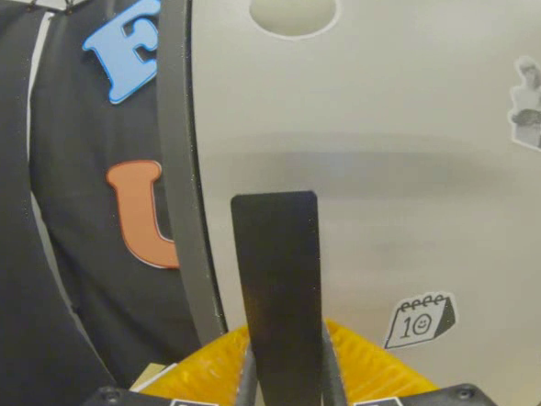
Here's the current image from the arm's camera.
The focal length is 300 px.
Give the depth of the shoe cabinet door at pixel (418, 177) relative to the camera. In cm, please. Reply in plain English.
About 13.6 centimeters from the camera.
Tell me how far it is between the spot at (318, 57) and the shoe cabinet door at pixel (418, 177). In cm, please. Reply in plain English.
Estimated: 8.4 centimeters.
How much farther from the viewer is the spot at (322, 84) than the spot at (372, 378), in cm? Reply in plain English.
5.2 centimeters farther.
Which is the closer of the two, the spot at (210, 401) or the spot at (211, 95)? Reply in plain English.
The spot at (210, 401), by the look of it.
